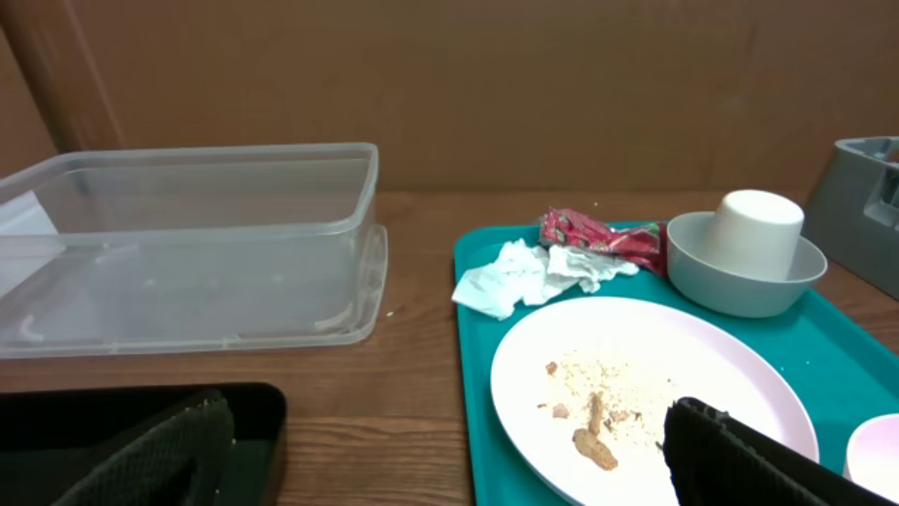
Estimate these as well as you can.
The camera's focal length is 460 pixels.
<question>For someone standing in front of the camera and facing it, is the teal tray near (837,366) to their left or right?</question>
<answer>left</answer>
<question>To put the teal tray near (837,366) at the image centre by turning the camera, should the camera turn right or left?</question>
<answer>right</answer>
